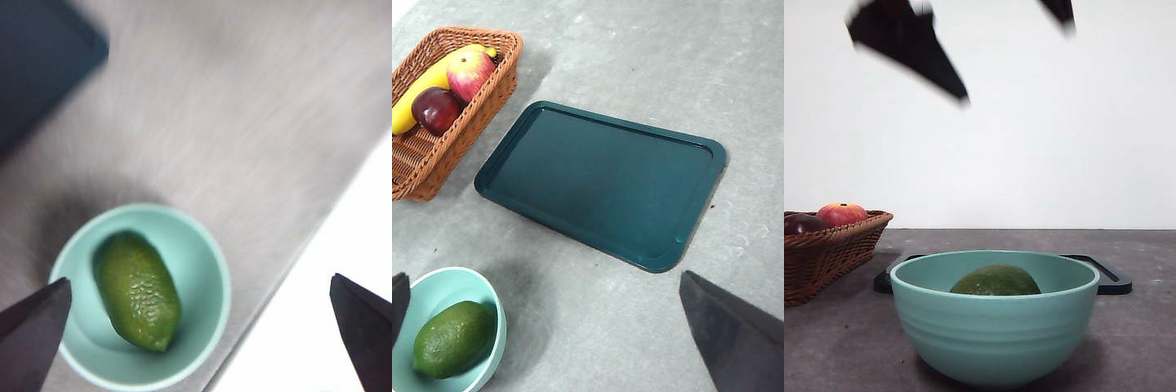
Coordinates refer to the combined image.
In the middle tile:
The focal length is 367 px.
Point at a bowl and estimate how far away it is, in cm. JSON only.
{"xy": [477, 298], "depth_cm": 37.8}
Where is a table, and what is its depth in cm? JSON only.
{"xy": [685, 66], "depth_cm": 47.2}
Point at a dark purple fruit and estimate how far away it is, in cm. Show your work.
Position in the image: (436, 109)
Endpoints: (422, 125), (449, 92)
Apparent size = √((449 - 422)² + (125 - 92)²) = 43 px
Physical size ≈ 5.8 cm
Depth = focal length × physical size / apparent size = 367 × 5.8 / 43 = 49.5 cm
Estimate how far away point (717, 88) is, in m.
0.439
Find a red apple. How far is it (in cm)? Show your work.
Position in the image: (469, 73)
Endpoints: (452, 90), (484, 52)
Apparent size = √((484 - 452)² + (90 - 52)²) = 50 px
Physical size ≈ 6.9 cm
Depth = focal length × physical size / apparent size = 367 × 6.9 / 50 = 50.6 cm
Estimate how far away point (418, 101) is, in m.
0.496
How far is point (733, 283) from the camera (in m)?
0.324
